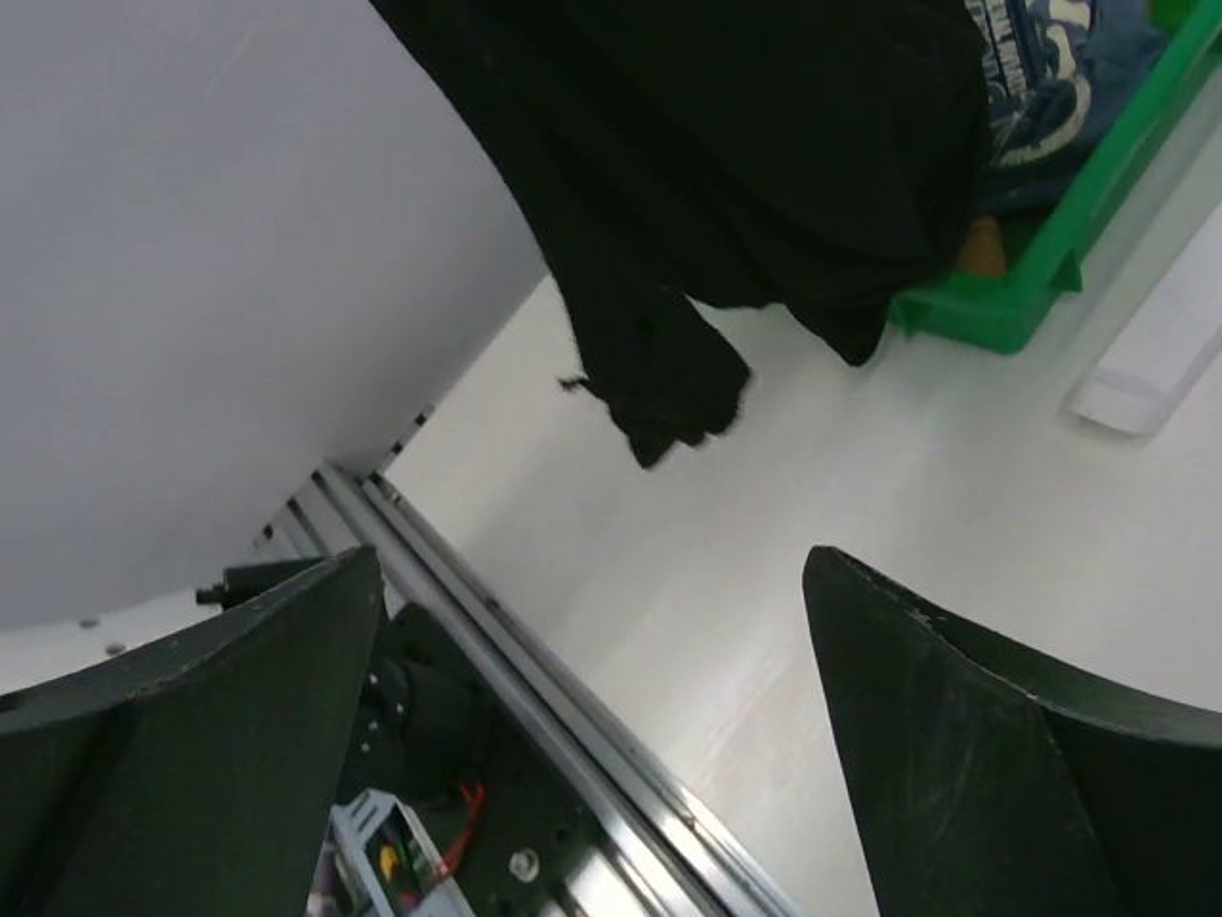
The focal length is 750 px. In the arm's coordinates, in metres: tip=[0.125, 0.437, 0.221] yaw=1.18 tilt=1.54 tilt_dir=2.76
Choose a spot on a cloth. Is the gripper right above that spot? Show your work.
Cloth: at (1066, 62)
Going straight down, the gripper lands at: (873, 796)
Gap right in the image ≈ 0.165 m
Gap up in the image ≈ 0.254 m
Image right, in the arm's axes = (cos(yaw), sin(yaw)) = (cos(1.18), sin(1.18)) = (0.381, 0.925)
Image up, in the arm's axes = (-sin(yaw), cos(yaw)) = (-0.925, 0.381)
Move = gap right × image right + gap up × image up = 0.165 × (0.381, 0.925) + 0.254 × (-0.925, 0.381) = (-0.172, 0.249) m
New position = tip + move = (0.125, 0.437) + (-0.172, 0.249) = (-0.047, 0.686) m
Length of the move = √((-0.172)² + 0.249²) = 0.303 m
Lined up (within 0.02 m)? 0.303 ≥ 0.02, so no
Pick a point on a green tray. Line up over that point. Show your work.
Green tray: at (995, 314)
Going straight down, the gripper lands at: (873, 796)
Gap right in the image ≈ 0.102 m
Gap up in the image ≈ 0.160 m
Image right, in the arm's axes = (cos(yaw), sin(yaw)) = (cos(1.18), sin(1.18)) = (0.381, 0.925)
Image up, in the arm's axes = (-sin(yaw), cos(yaw)) = (-0.925, 0.381)
Move = gap right × image right + gap up × image up = 0.102 × (0.381, 0.925) + 0.160 × (-0.925, 0.381) = (-0.109, 0.155) m
New position = tip + move = (0.125, 0.437) + (-0.109, 0.155) = (0.016, 0.592) m
Length of the move = √((-0.109)² + 0.155²) = 0.189 m
Lined up to begin with (within 0.02 m)? 0.189 ≥ 0.02, so no
